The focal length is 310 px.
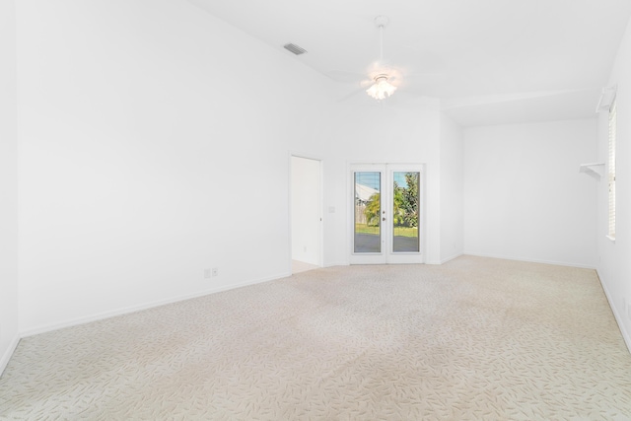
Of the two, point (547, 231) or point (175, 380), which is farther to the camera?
point (547, 231)

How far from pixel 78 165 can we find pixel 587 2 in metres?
5.77

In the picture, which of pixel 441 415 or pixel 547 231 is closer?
pixel 441 415

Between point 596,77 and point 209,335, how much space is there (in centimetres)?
695

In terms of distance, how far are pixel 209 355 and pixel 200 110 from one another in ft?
10.4

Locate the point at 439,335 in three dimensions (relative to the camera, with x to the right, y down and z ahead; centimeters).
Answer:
(126, 128, 321)

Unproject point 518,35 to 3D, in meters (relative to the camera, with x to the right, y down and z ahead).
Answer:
(2.66, -2.31, 4.14)

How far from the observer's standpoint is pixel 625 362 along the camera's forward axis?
8.84ft

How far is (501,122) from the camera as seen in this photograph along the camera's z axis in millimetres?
7602

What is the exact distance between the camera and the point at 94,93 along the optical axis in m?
3.46

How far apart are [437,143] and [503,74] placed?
71.5 inches

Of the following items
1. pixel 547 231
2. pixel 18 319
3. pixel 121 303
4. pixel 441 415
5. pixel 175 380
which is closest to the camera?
pixel 441 415

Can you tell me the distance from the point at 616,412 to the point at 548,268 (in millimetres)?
5506

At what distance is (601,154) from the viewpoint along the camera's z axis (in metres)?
5.87

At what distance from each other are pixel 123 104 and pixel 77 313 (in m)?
2.39

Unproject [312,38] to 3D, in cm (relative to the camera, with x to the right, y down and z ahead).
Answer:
(-5, -258, 474)

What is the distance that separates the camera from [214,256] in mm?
4574

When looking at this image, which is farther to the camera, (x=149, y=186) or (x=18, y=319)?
(x=149, y=186)

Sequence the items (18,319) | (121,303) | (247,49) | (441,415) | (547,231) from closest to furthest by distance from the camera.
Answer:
1. (441,415)
2. (18,319)
3. (121,303)
4. (247,49)
5. (547,231)

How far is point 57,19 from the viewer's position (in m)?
3.23

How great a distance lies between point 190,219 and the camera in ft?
14.1

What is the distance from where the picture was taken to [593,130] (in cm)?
689

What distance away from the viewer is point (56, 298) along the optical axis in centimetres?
327
